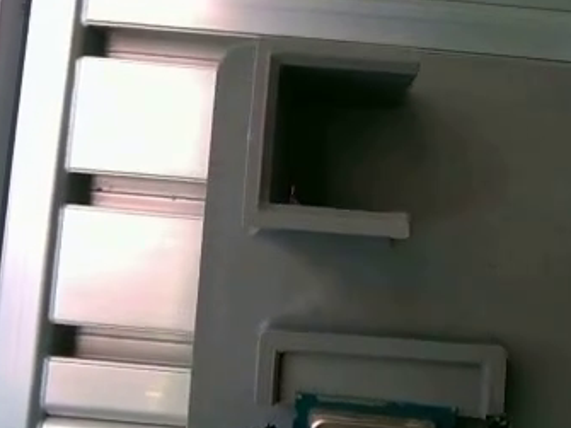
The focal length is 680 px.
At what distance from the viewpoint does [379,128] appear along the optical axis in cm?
17.1

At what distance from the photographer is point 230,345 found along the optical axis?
172 mm

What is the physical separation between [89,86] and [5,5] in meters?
0.032

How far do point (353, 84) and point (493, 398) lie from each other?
0.262ft

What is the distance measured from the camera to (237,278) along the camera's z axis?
0.173 m

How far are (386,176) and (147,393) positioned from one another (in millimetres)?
84

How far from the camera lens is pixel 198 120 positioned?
0.593 feet

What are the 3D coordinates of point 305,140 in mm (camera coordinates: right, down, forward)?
(5, -19, 170)

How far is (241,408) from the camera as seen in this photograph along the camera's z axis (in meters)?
0.171

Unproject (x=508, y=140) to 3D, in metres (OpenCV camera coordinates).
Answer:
(0.057, -0.019, 0.169)

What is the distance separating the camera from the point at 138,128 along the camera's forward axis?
18.2cm

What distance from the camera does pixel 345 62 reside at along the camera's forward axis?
135mm

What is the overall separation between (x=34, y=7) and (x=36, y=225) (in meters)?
0.059

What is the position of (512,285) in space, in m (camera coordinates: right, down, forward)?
(0.058, 0.018, 0.168)

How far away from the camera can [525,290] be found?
16.8cm

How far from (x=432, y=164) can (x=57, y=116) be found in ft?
0.329

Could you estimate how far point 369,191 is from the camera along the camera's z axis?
0.171 m

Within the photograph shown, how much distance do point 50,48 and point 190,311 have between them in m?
0.080
